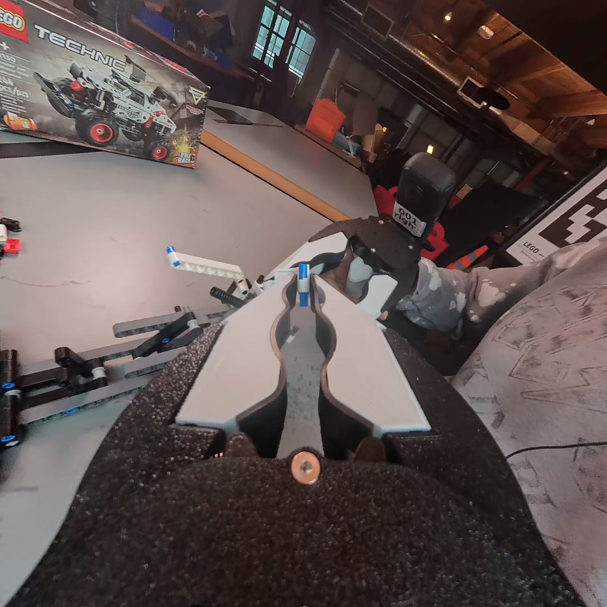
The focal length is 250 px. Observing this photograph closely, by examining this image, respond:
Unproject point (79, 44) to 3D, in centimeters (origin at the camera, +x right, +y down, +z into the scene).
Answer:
(-27.9, -32.3, 31.8)

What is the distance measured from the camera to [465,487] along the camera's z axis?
5.2cm

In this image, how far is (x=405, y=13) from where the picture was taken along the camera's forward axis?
401.1cm

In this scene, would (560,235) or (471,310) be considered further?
(560,235)

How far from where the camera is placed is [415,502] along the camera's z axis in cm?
4.7

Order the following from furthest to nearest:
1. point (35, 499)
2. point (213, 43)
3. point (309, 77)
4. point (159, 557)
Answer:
1. point (309, 77)
2. point (213, 43)
3. point (35, 499)
4. point (159, 557)

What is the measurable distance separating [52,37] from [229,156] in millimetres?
380

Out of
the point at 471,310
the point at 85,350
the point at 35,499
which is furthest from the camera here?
the point at 471,310

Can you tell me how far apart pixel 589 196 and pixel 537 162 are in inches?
238.58

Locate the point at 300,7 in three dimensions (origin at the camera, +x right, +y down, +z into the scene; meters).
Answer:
(-0.044, -4.326, 3.717)

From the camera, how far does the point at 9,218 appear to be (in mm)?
242

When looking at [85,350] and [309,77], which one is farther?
[309,77]

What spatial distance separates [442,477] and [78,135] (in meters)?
0.555

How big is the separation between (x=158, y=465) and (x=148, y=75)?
531mm

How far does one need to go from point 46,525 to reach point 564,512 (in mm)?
315

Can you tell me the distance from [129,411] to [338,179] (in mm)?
1127

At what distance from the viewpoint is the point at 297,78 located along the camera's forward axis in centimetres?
404.4

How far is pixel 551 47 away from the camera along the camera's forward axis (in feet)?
8.765

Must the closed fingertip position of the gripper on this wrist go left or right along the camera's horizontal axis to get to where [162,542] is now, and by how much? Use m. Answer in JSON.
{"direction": "left", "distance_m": 0.023}

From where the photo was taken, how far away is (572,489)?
0.178 metres

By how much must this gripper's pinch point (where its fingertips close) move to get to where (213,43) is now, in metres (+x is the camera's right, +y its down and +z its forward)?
(-0.955, -2.740, 2.542)

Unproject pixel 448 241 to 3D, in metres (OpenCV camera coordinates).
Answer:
(0.641, -0.273, 1.124)

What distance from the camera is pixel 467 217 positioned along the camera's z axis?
1.147 meters

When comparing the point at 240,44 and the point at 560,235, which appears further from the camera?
the point at 240,44

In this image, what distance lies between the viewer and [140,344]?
0.190 metres

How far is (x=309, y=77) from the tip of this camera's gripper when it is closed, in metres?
5.482

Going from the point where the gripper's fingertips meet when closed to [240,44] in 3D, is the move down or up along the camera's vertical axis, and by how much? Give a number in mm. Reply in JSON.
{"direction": "up", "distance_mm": 3536}
